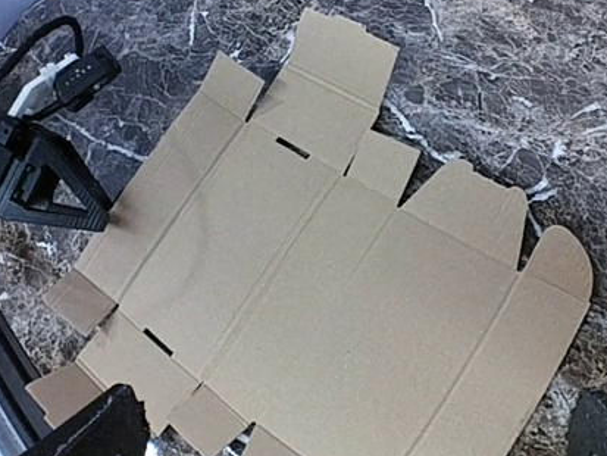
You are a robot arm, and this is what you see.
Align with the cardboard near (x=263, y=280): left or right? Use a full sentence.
Compared with the jaws, the cardboard near (x=263, y=280) is off to the left.
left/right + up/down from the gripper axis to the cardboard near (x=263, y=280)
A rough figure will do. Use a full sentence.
To line the gripper up with the cardboard near (x=263, y=280) in its own frame, it should move 6 cm to the left and 13 cm down.
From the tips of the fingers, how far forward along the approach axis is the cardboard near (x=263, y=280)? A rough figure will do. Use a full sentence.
The axial distance from the jaws to the cardboard near (x=263, y=280) is 21 cm.
